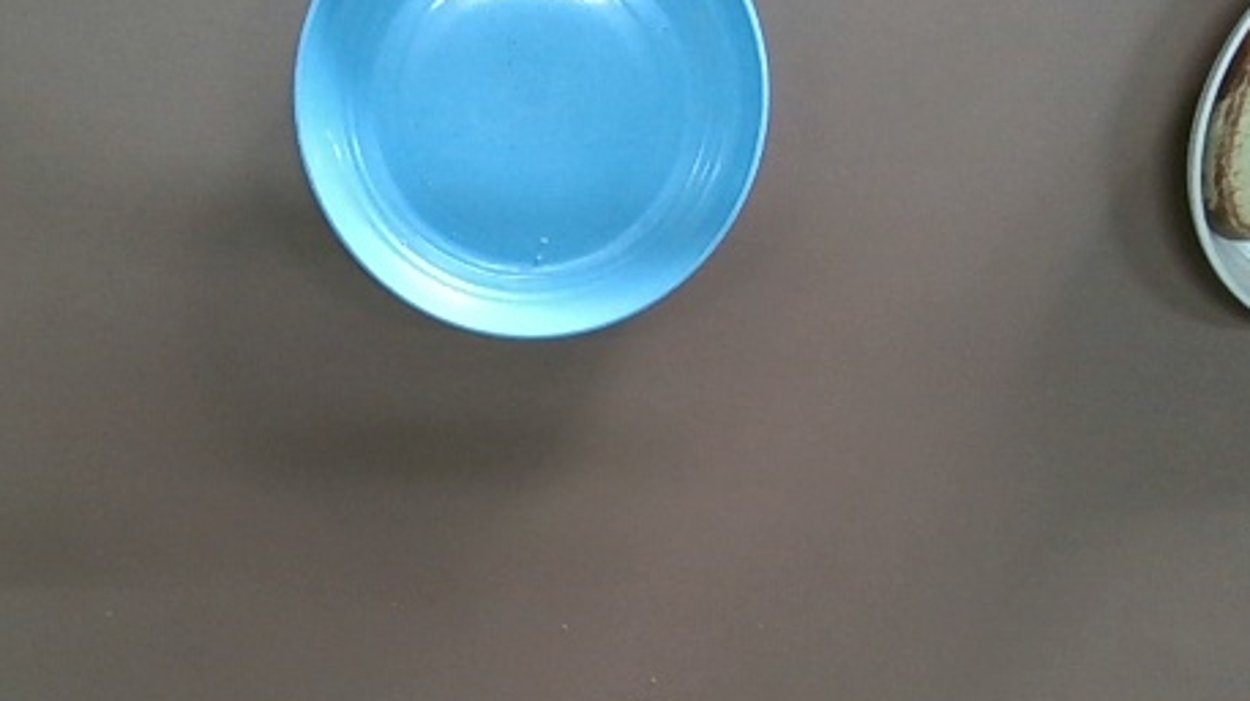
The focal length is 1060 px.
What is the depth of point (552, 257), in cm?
48.5
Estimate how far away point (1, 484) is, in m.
0.52
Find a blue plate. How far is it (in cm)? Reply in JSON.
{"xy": [533, 64], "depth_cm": 45.6}
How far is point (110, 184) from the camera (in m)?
0.47
